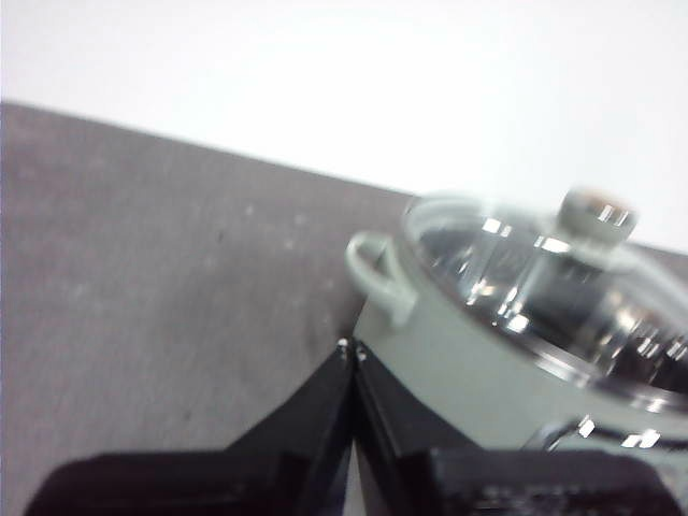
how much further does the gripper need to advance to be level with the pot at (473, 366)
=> 11.3 cm
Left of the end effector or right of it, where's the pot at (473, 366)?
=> right
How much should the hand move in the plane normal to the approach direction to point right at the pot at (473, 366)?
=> right 6.6 cm and down 7.5 cm
